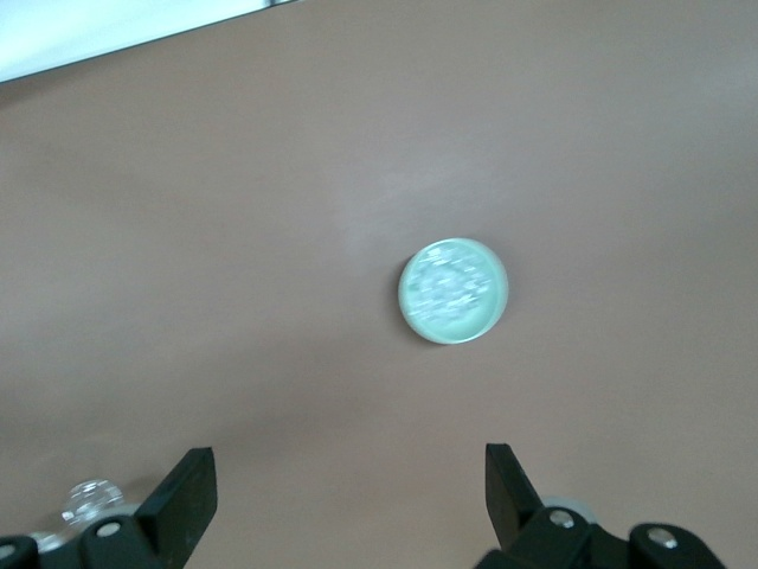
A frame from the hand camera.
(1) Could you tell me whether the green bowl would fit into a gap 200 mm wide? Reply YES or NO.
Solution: YES
